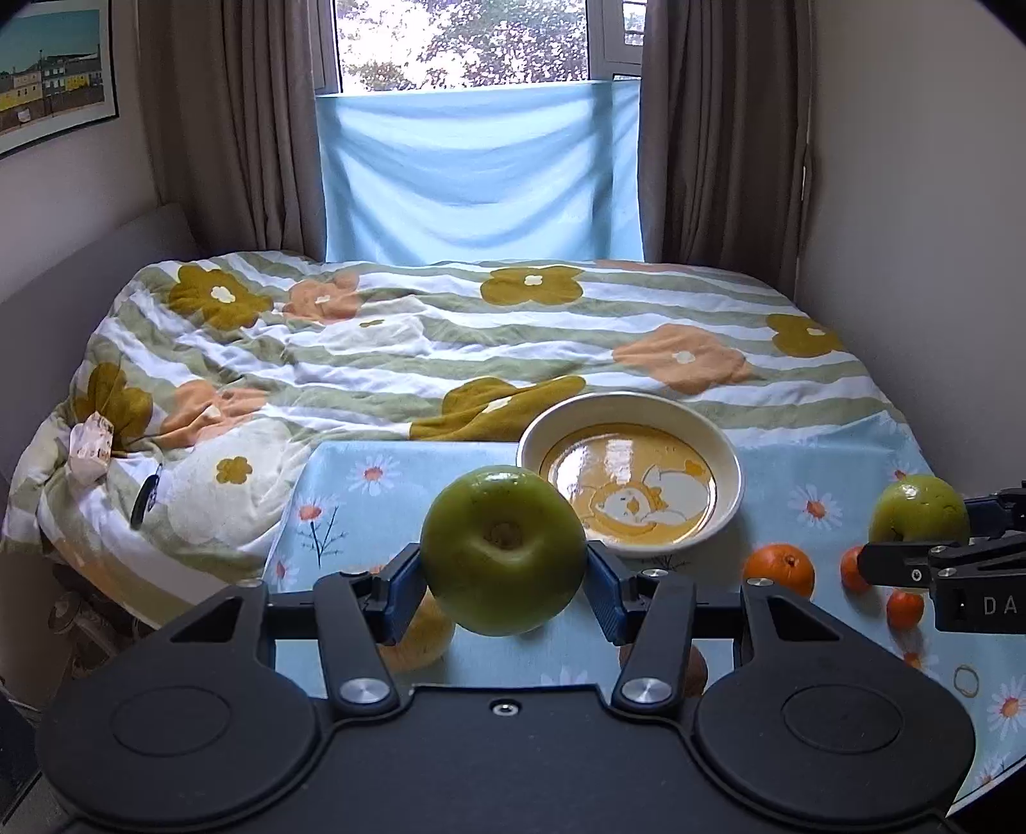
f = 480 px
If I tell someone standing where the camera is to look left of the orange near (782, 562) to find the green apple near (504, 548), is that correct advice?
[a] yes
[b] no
a

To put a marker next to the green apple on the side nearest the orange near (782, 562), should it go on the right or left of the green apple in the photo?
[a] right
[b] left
a

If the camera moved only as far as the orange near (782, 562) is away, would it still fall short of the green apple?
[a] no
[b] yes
a

